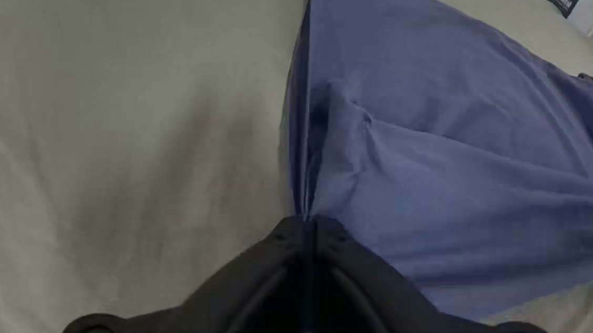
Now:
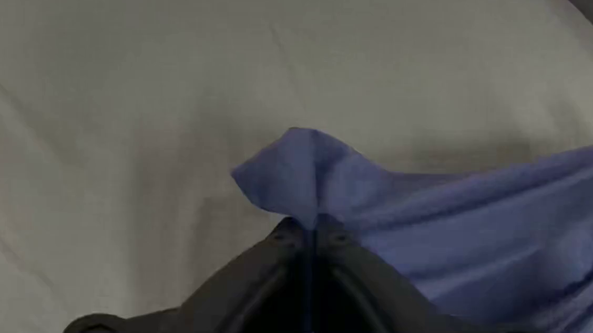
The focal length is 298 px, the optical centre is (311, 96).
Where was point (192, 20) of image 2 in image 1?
out of view
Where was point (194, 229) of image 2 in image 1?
[267, 135]
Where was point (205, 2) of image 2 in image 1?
out of view
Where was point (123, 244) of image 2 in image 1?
[161, 136]
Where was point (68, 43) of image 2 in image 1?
out of view
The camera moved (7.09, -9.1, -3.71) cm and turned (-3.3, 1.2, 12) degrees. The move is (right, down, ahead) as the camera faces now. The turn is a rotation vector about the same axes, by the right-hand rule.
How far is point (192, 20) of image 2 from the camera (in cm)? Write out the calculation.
In image 1: out of view, so can't triangulate
Depth: about 36.8 cm
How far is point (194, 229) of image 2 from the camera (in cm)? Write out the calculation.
In image 1: (267, 135)
Lens distortion: too large to triangulate
Depth: about 22.0 cm
